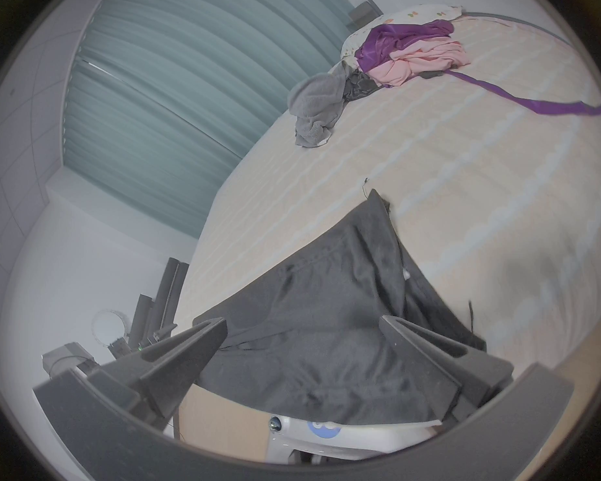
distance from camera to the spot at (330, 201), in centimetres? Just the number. 26.2
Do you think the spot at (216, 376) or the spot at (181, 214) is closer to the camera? spot at (216, 376)
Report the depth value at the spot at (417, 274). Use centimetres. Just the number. 13.1
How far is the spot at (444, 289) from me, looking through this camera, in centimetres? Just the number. 11.1
